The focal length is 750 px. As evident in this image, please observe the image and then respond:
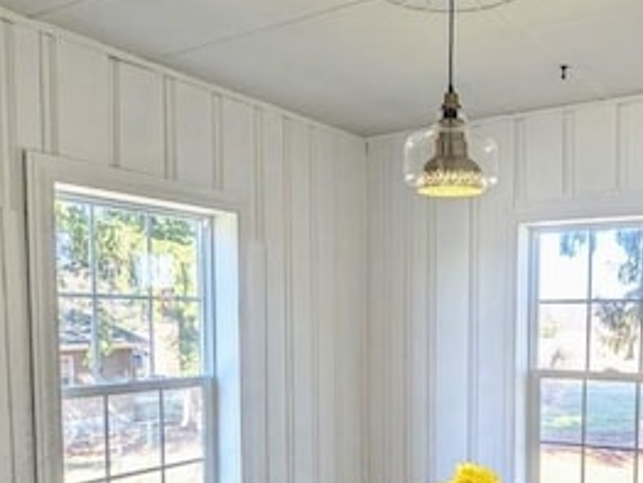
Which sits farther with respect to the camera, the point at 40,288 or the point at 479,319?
the point at 479,319

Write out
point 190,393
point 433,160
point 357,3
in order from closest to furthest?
point 433,160 → point 357,3 → point 190,393

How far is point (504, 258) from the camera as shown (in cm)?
342

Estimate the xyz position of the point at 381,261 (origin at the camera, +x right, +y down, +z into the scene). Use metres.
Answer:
(0.32, 0.11, 3.84)

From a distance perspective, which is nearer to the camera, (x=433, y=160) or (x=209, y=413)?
(x=433, y=160)

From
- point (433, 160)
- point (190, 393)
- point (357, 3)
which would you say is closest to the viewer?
point (433, 160)

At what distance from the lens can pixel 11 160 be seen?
8.40ft

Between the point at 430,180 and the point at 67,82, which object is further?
the point at 67,82

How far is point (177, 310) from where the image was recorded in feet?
10.3

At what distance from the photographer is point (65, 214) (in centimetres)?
280

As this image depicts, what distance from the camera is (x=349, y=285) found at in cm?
379

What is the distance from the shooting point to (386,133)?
387cm

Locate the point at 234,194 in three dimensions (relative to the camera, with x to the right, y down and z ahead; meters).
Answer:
(-0.33, -0.17, 3.24)

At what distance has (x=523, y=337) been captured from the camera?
11.0 feet

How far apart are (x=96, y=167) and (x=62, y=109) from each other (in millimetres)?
201

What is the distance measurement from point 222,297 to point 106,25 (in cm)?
109

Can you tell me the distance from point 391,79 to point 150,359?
1.42 m

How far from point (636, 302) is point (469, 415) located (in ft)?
3.06

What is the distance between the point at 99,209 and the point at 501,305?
5.66 ft

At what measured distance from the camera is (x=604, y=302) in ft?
10.5

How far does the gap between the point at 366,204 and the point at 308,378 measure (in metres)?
0.98

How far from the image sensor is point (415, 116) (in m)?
3.55

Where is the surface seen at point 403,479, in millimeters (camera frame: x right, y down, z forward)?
(411, 1197, 3635)
